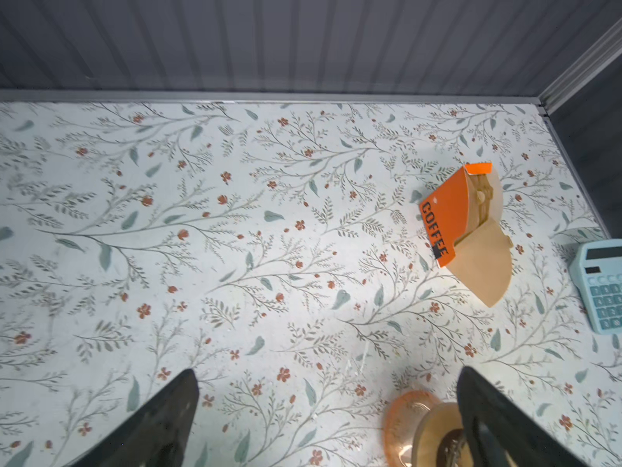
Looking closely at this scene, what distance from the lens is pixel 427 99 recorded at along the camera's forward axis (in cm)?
55.9

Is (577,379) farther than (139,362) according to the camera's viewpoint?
Yes

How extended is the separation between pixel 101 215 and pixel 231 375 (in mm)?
281

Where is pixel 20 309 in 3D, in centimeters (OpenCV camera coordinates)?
(-35.3, 8.7, 34.2)

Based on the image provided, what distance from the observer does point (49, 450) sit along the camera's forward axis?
0.981 feet

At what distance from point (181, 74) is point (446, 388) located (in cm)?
64.6

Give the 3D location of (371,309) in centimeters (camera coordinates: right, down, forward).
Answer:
(9.2, 10.7, 38.9)

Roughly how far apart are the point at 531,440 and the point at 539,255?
54.0cm

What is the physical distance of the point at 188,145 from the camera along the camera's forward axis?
44.7cm

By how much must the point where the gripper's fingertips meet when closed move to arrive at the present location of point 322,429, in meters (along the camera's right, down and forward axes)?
(0.010, 0.180, 0.237)

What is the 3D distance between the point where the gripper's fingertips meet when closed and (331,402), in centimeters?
29.3

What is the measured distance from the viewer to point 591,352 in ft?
1.319

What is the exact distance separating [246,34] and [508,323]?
0.611m

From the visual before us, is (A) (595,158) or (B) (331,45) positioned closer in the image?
(B) (331,45)

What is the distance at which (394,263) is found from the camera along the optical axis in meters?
0.419

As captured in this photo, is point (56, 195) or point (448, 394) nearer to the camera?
point (448, 394)

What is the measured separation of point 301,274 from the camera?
395 mm

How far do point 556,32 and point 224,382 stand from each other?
0.824 meters

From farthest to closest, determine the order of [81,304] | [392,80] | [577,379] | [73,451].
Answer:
1. [392,80]
2. [577,379]
3. [81,304]
4. [73,451]

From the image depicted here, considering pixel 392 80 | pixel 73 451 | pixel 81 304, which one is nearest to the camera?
pixel 73 451

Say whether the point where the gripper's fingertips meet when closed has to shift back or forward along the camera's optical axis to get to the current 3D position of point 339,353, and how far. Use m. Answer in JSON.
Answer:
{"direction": "forward", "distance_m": 0.269}

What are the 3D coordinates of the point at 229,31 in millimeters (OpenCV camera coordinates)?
(-129, -302, 427)

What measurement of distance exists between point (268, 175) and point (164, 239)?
0.180 metres

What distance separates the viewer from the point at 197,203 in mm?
415

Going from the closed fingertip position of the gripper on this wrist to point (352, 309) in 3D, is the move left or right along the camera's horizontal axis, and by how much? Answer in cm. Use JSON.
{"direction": "right", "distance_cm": 5.8}

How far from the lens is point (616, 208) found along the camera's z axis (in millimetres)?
528

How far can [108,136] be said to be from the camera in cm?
43.6
